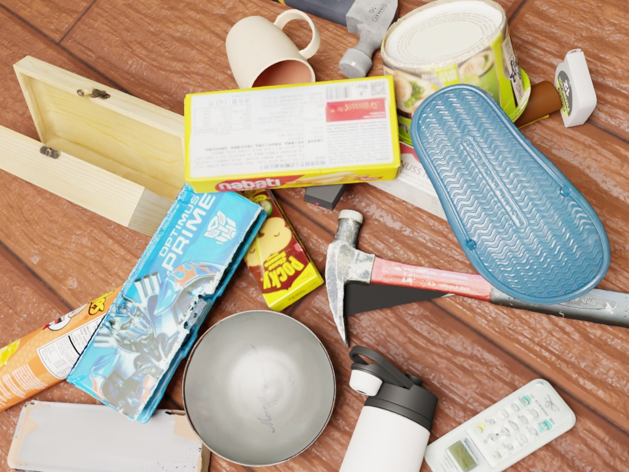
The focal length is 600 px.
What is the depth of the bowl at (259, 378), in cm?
59.6
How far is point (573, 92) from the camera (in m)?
0.600
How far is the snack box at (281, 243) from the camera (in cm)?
64.8
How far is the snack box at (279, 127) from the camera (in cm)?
57.6
